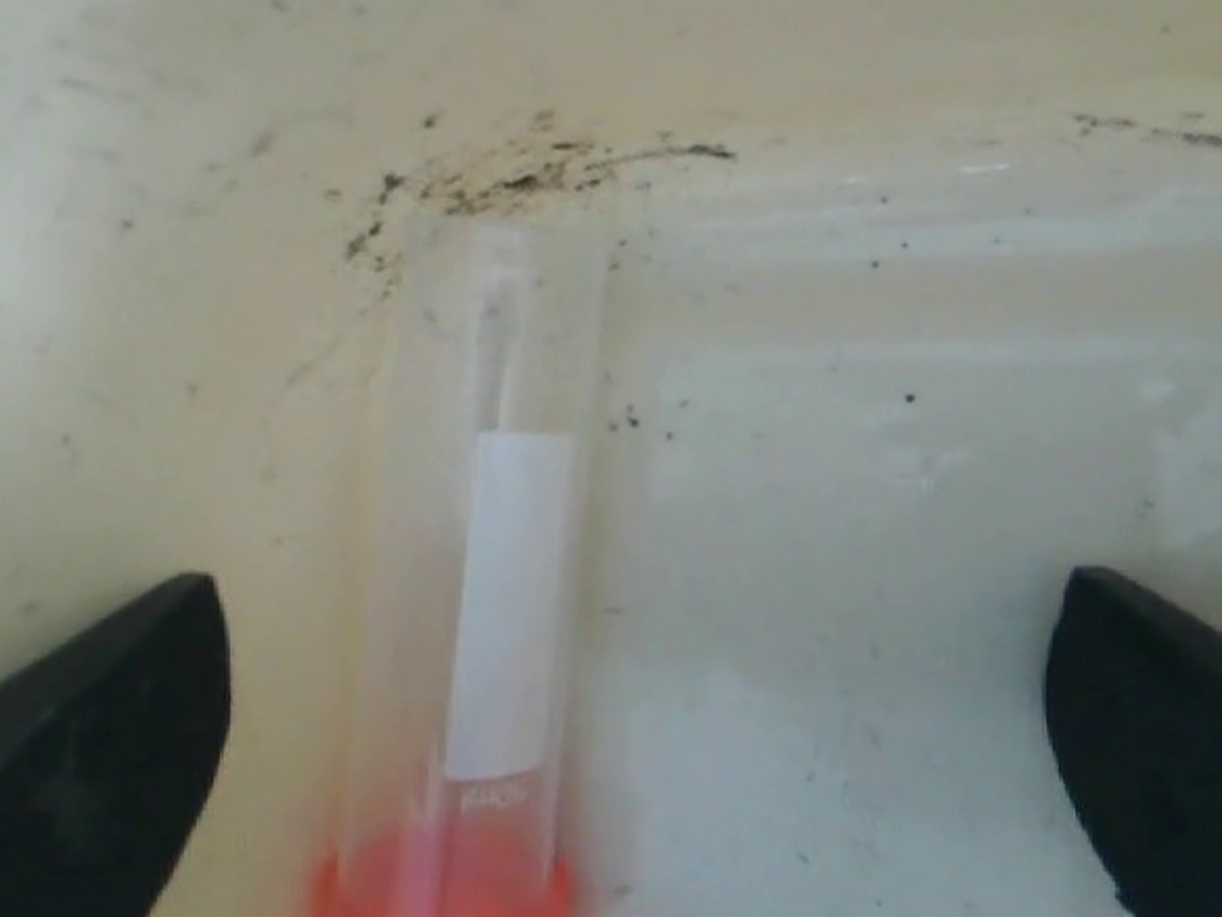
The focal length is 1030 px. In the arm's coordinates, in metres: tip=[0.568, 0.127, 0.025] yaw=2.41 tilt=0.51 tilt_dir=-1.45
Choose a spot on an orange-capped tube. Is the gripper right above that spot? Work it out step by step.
Orange-capped tube: at (496, 606)
Spot straight below the gripper: (698, 604)
Gap right in the picture ≈ -0.022 m
Gap up in the picture ≈ 0.002 m
Picture right, in the arm's axes = (cos(yaw), sin(yaw)) = (cos(2.41), sin(2.41)) = (-0.744, 0.668)
Picture up, in the arm's axes = (-sin(yaw), cos(yaw)) = (-0.668, -0.744)
Move = gap right × picture right + gap up × picture up = -0.022 × (-0.744, 0.668) + 0.002 × (-0.668, -0.744) = (0.015, -0.016) m
Target = tip + move = (0.568, 0.127) + (0.015, -0.016) = (0.583, 0.111) m
Length of the move = √(0.015² + (-0.016)²) = 0.022 m
Lined up (within 0.02 m)? 0.022 ≥ 0.02, so no
